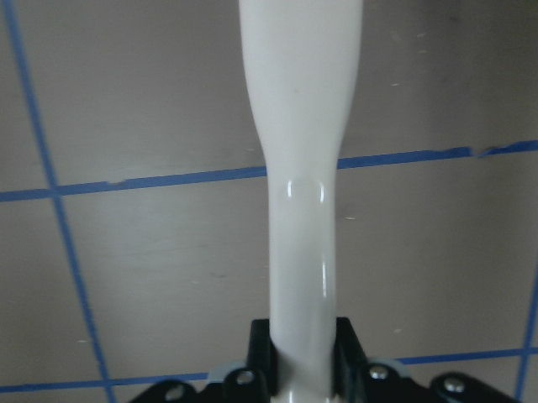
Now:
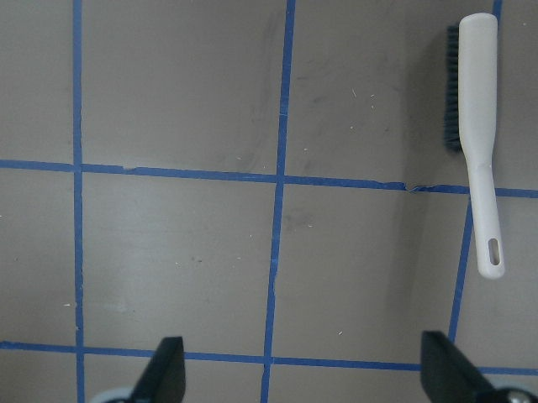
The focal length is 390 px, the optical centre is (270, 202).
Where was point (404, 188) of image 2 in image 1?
[470, 154]
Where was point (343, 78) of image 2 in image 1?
[376, 17]
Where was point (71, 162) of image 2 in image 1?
[44, 186]
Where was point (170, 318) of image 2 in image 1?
[200, 341]
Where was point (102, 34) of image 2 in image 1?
[36, 11]
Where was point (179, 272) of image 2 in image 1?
[200, 291]
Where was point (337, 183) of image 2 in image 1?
[381, 161]
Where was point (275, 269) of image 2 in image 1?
hidden
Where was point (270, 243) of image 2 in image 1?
hidden
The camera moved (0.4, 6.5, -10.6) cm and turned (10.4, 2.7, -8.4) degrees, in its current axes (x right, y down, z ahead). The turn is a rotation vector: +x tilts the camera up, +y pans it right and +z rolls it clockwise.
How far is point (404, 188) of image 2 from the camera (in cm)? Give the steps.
In image 1: (470, 154)
Lens distortion: small
Without the rotation = (470, 154) rotated by (-10.4, -2.7, 8.4) degrees = (447, 253)
Shift in y = 253 − 188 = 65 px
Pixels from centre = 253 − 202 = 51 px
Depth = (focal length × move down − pixels from centre × move ahead) / shift = (390 × 6.5 − 51 × (-10.6)) / 65 = (2535 − (-540.6)) / 65 = 3075.6 / 65 = 47.3 cm
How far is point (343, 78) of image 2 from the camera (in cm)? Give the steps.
In image 1: (376, 17)
Lens distortion: small
Without the rotation = (376, 17) rotated by (-10.4, -2.7, 8.4) degrees = (370, 114)
Shift in y = 114 − 78 = 36 px
Pixels from centre = 114 − 202 = -88 px
Depth = (focal length × move down − pixels from centre × move ahead) / shift = (390 × 6.5 − (-88) × (-10.6)) / 36 = (2535 − 932.8) / 36 = 1602.2 / 36 = 44.5 cm
